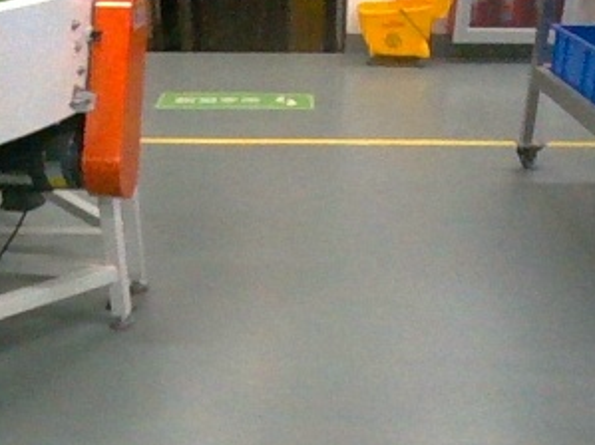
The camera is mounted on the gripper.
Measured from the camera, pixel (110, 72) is 69.0in away.
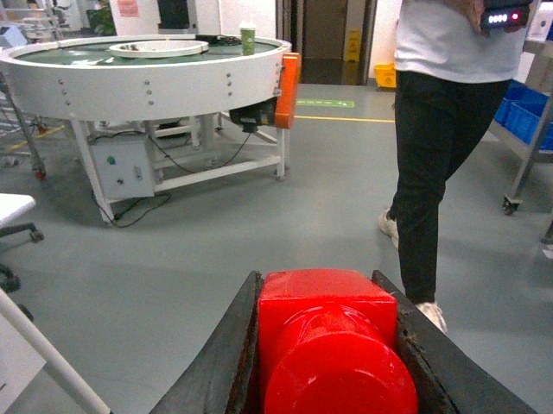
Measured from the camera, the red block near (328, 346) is 2.5in away.
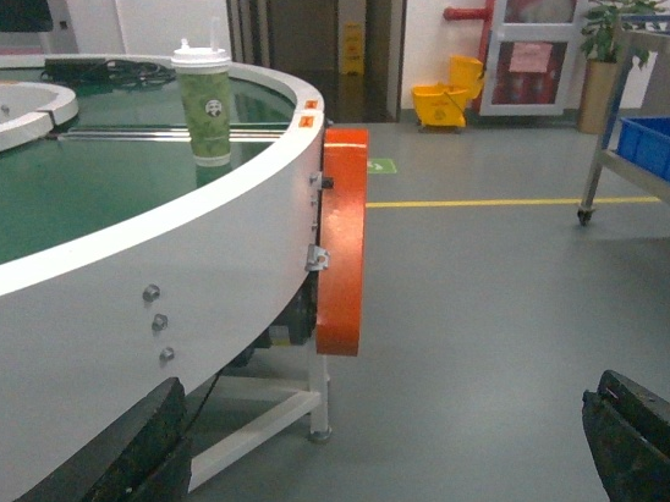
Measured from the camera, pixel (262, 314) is 29.7in away.
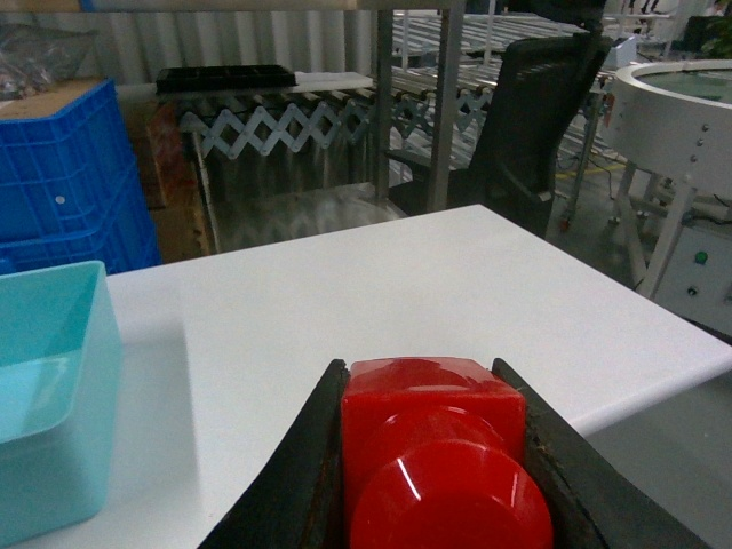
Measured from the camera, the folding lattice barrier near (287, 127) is 65.4in away.
